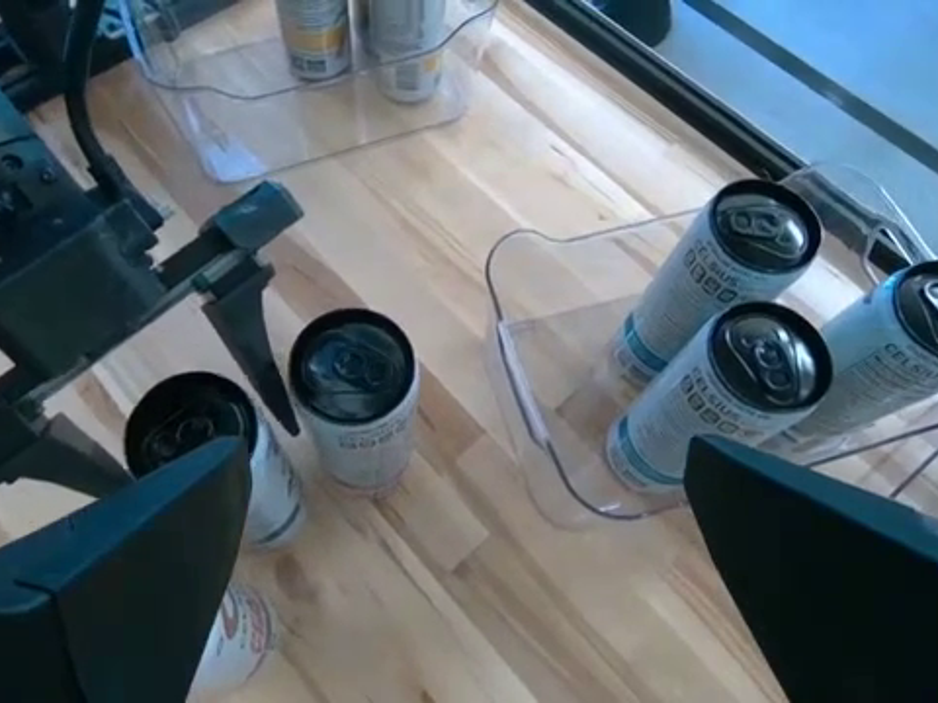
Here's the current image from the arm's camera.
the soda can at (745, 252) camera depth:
29.7 cm
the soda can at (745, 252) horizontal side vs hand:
right
